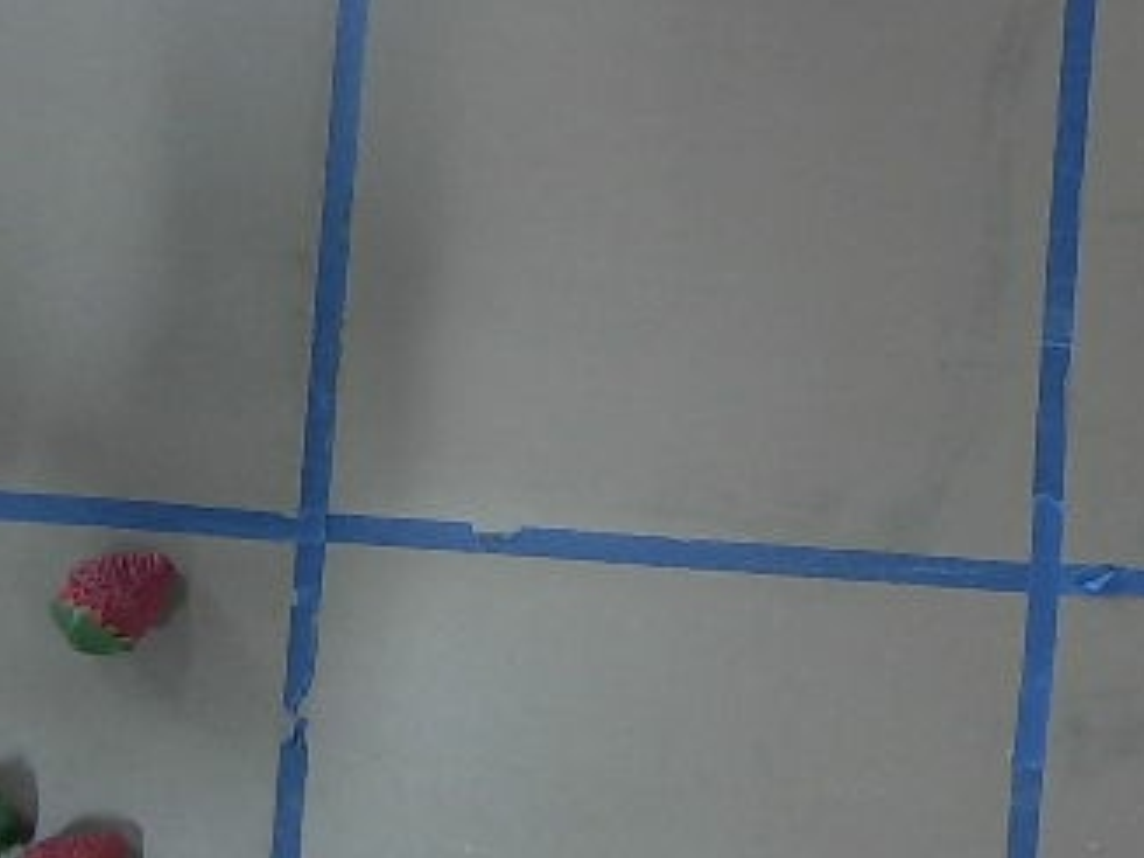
the strawberry at (x=113, y=597) breadth: 4 cm
the strawberry at (x=113, y=597) range from camera: 52 cm
